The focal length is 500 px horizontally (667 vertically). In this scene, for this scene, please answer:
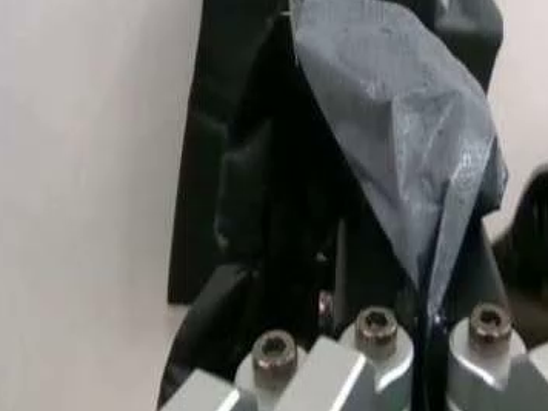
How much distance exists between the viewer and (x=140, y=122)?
47.2 cm

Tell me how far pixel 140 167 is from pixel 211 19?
0.137 m

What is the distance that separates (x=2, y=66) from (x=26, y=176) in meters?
0.071

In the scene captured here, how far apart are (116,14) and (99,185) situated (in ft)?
0.383

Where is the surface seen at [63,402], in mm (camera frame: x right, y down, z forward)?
(-209, 150, 550)

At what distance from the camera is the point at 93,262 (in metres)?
0.504

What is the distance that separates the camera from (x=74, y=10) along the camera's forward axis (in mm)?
425

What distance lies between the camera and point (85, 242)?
49.6cm

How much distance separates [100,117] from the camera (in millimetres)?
460

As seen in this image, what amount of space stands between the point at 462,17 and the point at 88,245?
1.269ft

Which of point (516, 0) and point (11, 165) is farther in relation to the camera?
point (516, 0)

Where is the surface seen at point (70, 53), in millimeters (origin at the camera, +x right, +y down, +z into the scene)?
(-162, -93, 435)

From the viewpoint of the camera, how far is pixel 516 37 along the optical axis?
1.845ft

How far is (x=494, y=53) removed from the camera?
472 millimetres

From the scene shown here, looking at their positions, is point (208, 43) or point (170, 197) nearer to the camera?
point (208, 43)

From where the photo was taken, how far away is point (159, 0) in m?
0.440

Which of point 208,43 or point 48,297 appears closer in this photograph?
point 208,43

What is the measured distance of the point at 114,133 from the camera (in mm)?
468

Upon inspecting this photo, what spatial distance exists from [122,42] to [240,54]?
102 millimetres

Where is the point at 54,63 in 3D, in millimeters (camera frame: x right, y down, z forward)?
(-173, -86, 435)

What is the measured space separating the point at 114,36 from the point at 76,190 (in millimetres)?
110
